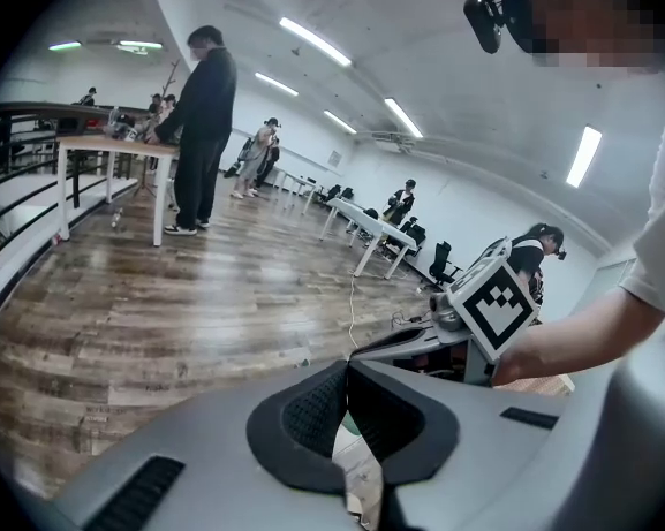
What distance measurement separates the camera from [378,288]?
7.690 ft

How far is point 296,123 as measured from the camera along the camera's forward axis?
17.271 feet

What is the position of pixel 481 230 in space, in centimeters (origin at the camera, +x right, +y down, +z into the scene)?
(330.9, -82.3, 312.5)

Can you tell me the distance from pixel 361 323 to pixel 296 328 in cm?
61.6

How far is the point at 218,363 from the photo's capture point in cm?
68.6

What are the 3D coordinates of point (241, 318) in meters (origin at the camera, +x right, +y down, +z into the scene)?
(-0.562, 0.320, 0.986)

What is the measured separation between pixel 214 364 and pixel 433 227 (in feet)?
15.915

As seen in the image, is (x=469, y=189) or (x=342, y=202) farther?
(x=469, y=189)

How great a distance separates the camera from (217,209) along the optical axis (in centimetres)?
226.1

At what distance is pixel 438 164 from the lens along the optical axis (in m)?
4.075

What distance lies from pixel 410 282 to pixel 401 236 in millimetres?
1431

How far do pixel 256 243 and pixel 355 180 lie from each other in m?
5.949

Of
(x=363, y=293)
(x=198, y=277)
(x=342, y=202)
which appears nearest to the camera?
(x=198, y=277)

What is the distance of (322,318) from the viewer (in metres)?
1.320

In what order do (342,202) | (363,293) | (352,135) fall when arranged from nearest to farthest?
1. (363,293)
2. (342,202)
3. (352,135)

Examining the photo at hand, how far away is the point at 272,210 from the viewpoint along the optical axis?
137.80 inches

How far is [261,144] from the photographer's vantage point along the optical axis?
290.5cm

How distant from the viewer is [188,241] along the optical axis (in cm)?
135.7

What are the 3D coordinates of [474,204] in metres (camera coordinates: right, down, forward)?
(3.314, -1.498, 3.290)

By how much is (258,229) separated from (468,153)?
4.953 meters

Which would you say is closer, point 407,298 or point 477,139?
point 407,298

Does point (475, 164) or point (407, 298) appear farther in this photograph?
point (475, 164)

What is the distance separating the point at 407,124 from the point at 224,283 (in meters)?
4.462
